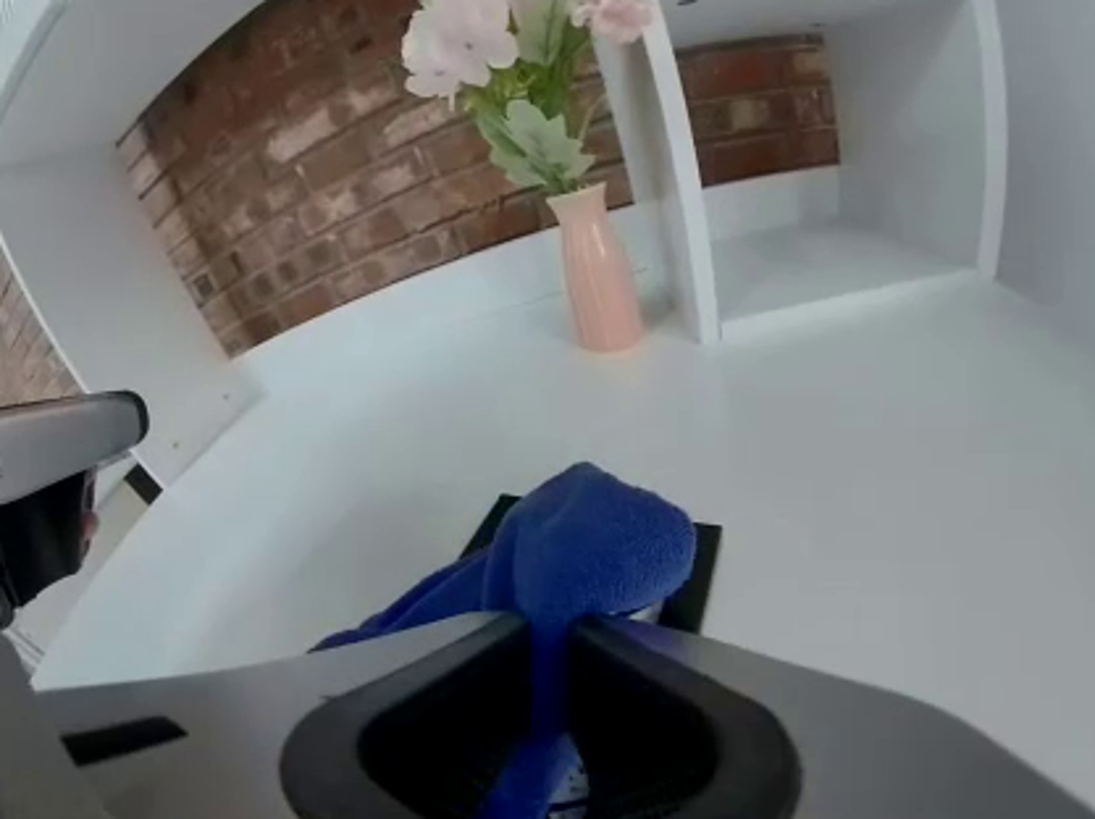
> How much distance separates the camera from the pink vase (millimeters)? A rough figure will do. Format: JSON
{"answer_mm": 292}
